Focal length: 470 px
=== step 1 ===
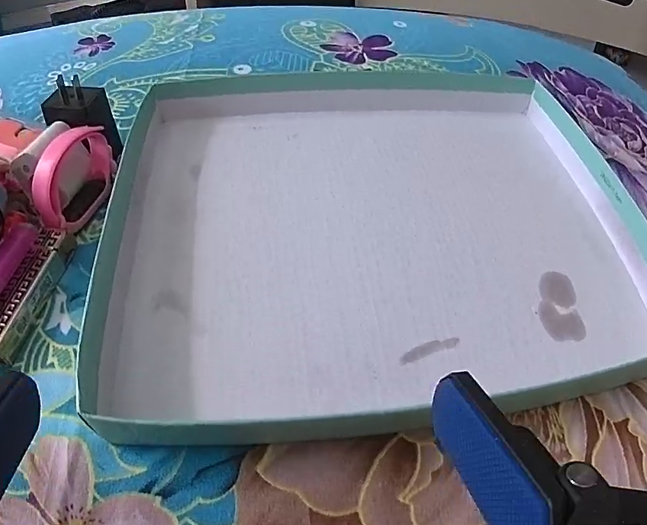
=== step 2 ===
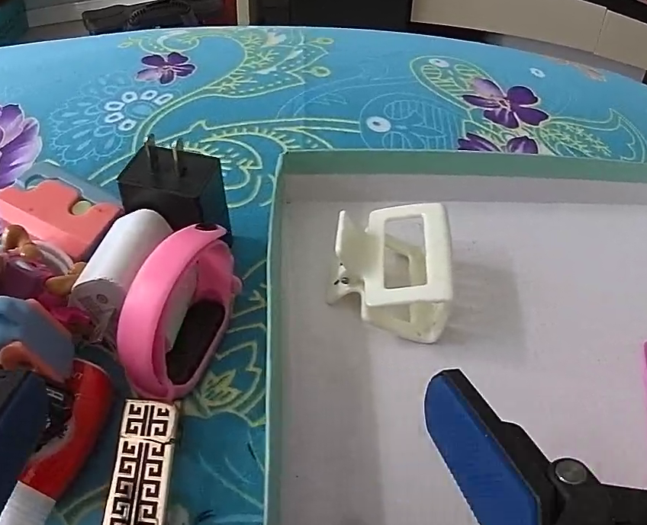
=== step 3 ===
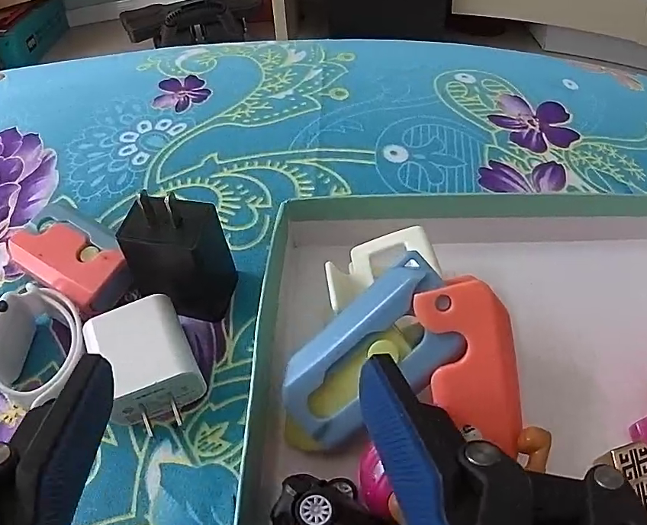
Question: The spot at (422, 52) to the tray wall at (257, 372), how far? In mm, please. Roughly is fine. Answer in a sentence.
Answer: The straight-line distance between the spot at (422, 52) and the tray wall at (257, 372) is 285 mm.

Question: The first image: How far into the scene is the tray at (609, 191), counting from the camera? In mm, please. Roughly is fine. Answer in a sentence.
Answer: The tray at (609, 191) lies at roughly 257 mm from the camera.

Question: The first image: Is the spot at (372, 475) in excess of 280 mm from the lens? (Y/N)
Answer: N.

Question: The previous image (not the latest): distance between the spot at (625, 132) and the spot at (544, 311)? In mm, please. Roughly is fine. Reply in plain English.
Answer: Straight-line distance, the spot at (625, 132) to the spot at (544, 311): 214 mm.

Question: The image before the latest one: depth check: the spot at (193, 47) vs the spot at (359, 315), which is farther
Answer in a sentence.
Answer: Comparing the spot at (359, 315) and the spot at (193, 47), the more distant object is the spot at (193, 47).

